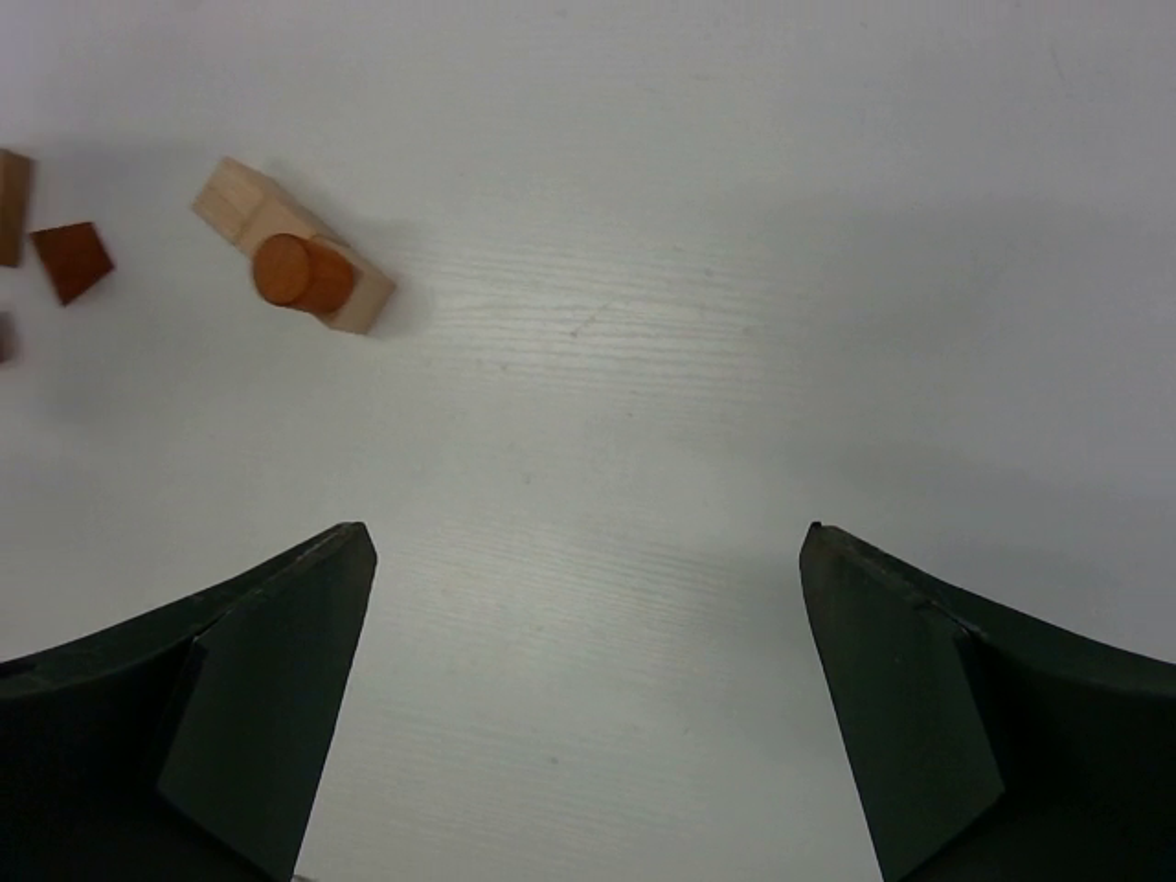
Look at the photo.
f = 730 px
Q1. If the round reddish-brown cylinder block seen at x=300, y=274 stays put, which way does the red-brown block seen at x=70, y=252 go to reach it, right or left?
A1. Right.

Q2. Is the round reddish-brown cylinder block seen at x=300, y=274 under 0.07 m across? Yes or no?
A2. Yes.

